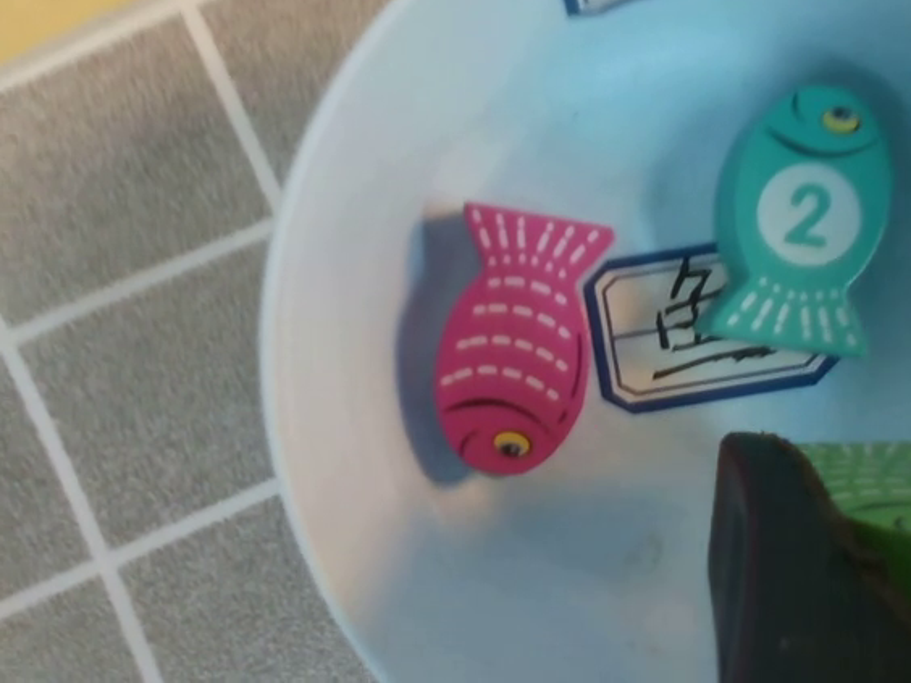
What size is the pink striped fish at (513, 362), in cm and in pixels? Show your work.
True size ≈ 3.8 cm
Endpoints: (493, 473), (540, 214)
Size in the image = √((540 - 493)² + (473 - 214)²) = 263 px
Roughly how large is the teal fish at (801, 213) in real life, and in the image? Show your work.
True size ≈ 3.9 cm
Endpoints: (782, 348), (820, 86)
Size in the image = √((820 - 782)² + (348 - 86)²) = 265 px
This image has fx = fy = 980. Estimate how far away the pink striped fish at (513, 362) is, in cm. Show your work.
Distance from the camera = focal length × true size / size in the image = 980 × 3.8 / 263 = 14.2 cm
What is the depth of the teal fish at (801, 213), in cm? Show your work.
Distance from the camera = focal length × true size / size in the image = 980 × 3.9 / 265 = 14.4 cm
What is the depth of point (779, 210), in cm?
14.4
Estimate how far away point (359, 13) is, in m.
0.160
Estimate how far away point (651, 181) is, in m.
0.156
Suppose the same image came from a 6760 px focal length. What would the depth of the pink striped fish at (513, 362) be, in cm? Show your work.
Distance from the camera = focal length × true size / size in the image = 6760 × 3.8 / 263 = 97.7 cm
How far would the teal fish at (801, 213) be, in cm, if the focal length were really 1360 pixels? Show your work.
Distance from the camera = focal length × true size / size in the image = 1360 × 3.9 / 265 = 20.0 cm
